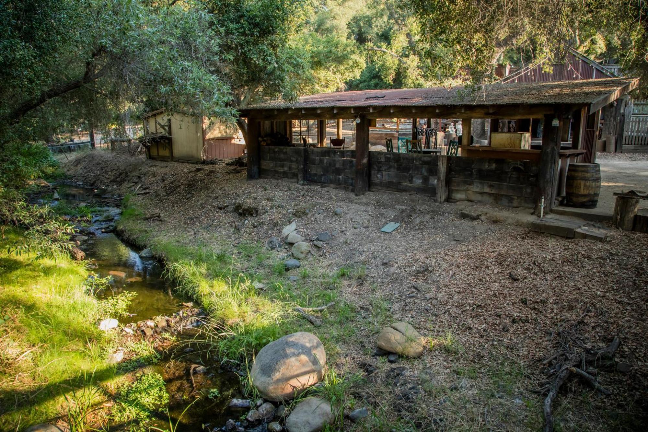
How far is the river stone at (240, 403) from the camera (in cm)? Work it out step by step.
Endpoints: (229, 402), (251, 403)
Real size ≈ 26.0 cm
Size in the image = sqrt((251 - 229)^2 + (403 - 402)^2) = 22 px
Focal length ≈ 450 px
Distance from the camera = focal length * real size / size in the image = 450 * 26.0 / 22 = 531.8 cm
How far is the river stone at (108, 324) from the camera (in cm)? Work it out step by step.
Endpoints: (98, 328), (118, 321)
Real size ≈ 31.9 cm
Size in the image = sqrt((118 - 98)^2 + (328 - 321)^2) = 21 px
Distance from the camera = focal length * real size / size in the image = 450 * 31.9 / 21 = 683.6 cm
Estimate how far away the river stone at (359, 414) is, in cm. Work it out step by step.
Endpoints: (349, 419), (367, 409)
Real size ≈ 22.5 cm
Size in the image = sqrt((367 - 349)^2 + (419 - 409)^2) = 21 px
Distance from the camera = focal length * real size / size in the image = 450 * 22.5 / 21 = 482.1 cm
